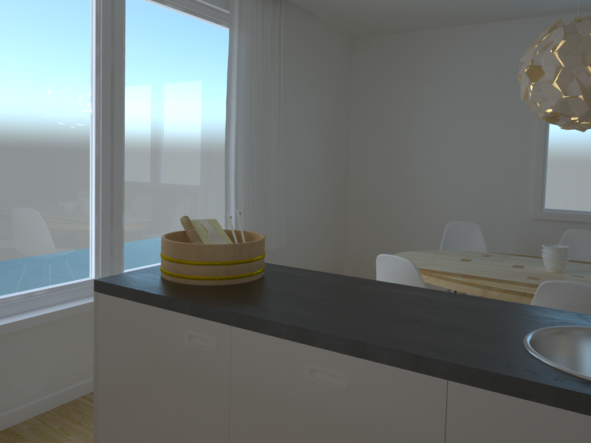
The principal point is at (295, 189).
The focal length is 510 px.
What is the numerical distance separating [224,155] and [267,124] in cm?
55

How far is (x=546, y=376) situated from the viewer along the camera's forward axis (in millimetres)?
1035

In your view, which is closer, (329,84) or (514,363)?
(514,363)

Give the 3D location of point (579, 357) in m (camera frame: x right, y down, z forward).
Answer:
(0.74, 0.44, 1.33)

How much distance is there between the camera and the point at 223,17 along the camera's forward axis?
3850 millimetres

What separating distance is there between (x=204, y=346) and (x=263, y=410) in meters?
0.25

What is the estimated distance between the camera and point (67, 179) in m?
2.86

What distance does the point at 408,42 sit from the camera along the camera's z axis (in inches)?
205

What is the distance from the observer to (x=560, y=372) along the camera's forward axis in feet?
3.47

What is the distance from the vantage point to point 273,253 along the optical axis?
4.48 m

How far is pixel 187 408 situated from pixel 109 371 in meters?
0.35

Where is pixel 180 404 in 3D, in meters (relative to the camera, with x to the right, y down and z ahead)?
(-0.34, 0.65, 1.53)

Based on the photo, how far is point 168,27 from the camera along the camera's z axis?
344 cm

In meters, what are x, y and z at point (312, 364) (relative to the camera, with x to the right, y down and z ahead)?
(0.04, 0.44, 1.28)

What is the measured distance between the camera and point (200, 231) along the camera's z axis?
199cm

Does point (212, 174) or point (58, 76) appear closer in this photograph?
point (58, 76)

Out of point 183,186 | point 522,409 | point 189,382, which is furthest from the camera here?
point 183,186

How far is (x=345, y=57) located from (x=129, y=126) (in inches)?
114

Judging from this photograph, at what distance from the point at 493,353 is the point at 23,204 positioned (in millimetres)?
2413

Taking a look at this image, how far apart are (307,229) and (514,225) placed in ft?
6.33

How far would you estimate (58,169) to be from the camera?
9.24ft

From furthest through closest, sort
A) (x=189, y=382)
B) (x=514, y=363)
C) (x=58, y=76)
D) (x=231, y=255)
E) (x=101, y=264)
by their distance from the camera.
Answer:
(x=101, y=264) > (x=58, y=76) > (x=231, y=255) > (x=189, y=382) > (x=514, y=363)
